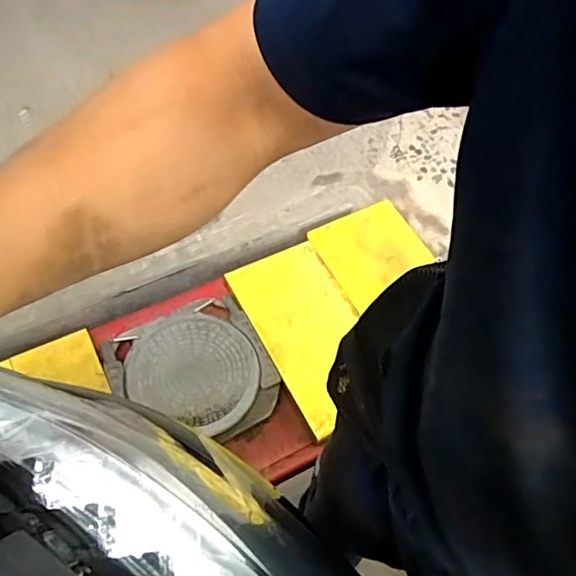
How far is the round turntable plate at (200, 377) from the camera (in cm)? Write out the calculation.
Endpoints: (111, 391), (248, 320)
True size ≈ 39.9 cm
Size in the image = √((248 - 111)² + (391 - 320)²) = 154 px
Focal length ≈ 550 px
Depth = focal length · true size / size in the image = 550 · 39.9 / 154 = 142.5 cm
